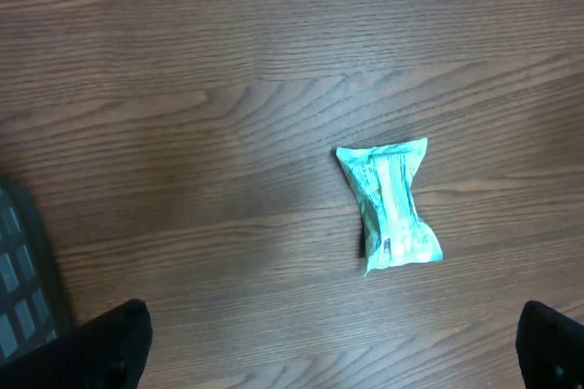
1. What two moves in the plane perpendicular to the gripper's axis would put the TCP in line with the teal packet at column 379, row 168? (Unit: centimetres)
right 4.8 cm, down 5.2 cm
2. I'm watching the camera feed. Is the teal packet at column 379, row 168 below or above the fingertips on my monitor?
above
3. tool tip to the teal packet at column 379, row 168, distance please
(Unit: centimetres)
~25.3 cm
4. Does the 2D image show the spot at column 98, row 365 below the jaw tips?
yes
